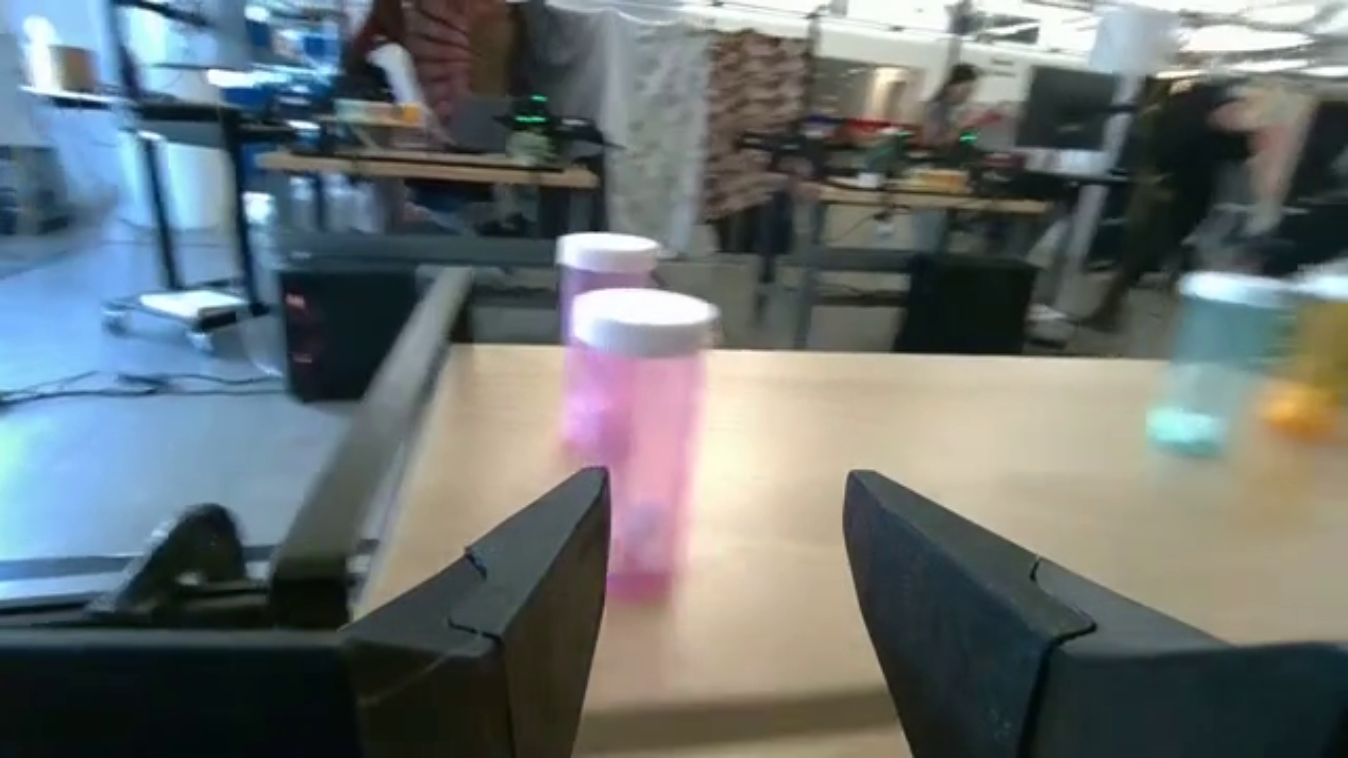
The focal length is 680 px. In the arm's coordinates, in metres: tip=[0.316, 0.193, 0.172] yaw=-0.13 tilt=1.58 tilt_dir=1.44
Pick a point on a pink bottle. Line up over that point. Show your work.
Pink bottle: pixel (643, 333)
Where the gripper would land: (708, 713)
Error right in the image ≈ -0.018 m
Error up in the image ≈ 0.039 m
Image right, in the arm's axes = (cos(yaw), sin(yaw)) = (cos(-0.13), sin(-0.13)) = (0.992, -0.130)
Image up, in the arm's axes = (-sin(yaw), cos(yaw)) = (0.130, 0.992)
Move = error right × image right + error up × image up = -0.018 × (0.992, -0.130) + 0.039 × (0.130, 0.992) = (-0.013, 0.041) m
Target = tip + move = (0.316, 0.193) + (-0.013, 0.041) = (0.303, 0.234) m
Length of the move = √((-0.013)² + 0.041²) = 0.043 m
Lined up already (within 0.02 m)? 0.043 ≥ 0.02, so no
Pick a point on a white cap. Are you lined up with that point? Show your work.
White cap: pixel (592, 251)
Where the gripper would land: (708, 713)
Error right in the image ≈ -0.036 m
Error up in the image ≈ 0.088 m
Image right, in the arm's axes = (cos(yaw), sin(yaw)) = (cos(-0.13), sin(-0.13)) = (0.992, -0.130)
Image up, in the arm's axes = (-sin(yaw), cos(yaw)) = (0.130, 0.992)
Move = error right × image right + error up × image up = -0.036 × (0.992, -0.130) + 0.088 × (0.130, 0.992) = (-0.024, 0.092) m
Target = tip + move = (0.316, 0.193) + (-0.024, 0.092) = (0.292, 0.285) m
Length of the move = √((-0.024)² + 0.092²) = 0.095 m
Lined up (within 0.02 m)? 0.095 ≥ 0.02, so no
